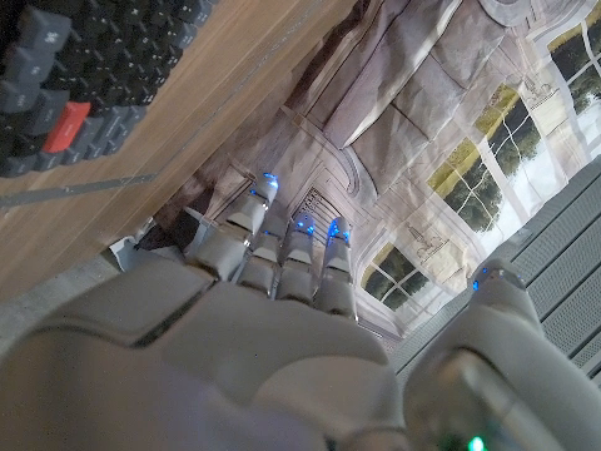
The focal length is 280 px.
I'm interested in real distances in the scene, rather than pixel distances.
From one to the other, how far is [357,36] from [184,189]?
574mm

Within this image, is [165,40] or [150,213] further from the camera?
[150,213]

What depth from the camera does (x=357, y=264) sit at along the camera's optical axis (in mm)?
846

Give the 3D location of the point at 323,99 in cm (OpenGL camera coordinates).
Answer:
(6.1, 29.1, -71.1)

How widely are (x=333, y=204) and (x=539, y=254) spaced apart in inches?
60.53

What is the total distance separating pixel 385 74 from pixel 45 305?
2.742 feet

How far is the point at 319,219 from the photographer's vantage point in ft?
2.45

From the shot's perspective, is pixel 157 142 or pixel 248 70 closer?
pixel 157 142

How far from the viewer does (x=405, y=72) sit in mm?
719

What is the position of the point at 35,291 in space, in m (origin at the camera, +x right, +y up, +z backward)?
(-0.415, -0.097, -0.475)

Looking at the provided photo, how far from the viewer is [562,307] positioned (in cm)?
126.4

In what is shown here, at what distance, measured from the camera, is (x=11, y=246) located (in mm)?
312

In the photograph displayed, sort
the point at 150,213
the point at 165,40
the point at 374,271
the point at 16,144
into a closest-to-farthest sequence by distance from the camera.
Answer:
the point at 16,144 < the point at 165,40 < the point at 150,213 < the point at 374,271

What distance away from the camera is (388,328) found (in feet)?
2.94

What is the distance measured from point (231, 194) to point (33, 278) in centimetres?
41.9

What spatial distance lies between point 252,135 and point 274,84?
0.416 feet

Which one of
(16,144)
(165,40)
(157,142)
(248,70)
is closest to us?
(16,144)

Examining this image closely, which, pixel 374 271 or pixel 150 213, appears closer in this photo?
pixel 150 213

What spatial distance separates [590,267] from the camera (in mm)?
1295

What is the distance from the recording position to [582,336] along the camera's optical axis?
1.13 m

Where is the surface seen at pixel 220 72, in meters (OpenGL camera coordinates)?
(-0.102, 0.185, -0.382)

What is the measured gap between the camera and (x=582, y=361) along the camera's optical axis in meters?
1.08

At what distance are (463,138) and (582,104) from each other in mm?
448
